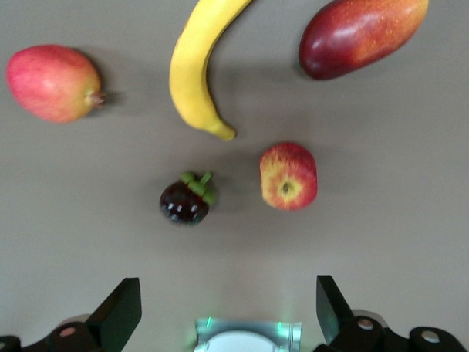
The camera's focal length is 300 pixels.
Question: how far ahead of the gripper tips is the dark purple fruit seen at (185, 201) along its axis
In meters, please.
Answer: Approximately 0.198 m.

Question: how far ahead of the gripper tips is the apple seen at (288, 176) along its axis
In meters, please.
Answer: Approximately 0.158 m.

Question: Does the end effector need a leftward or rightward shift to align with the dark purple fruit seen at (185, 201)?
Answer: Left.

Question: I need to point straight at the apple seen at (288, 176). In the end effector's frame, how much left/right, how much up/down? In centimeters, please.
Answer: 5.1 cm right, 4.2 cm up.

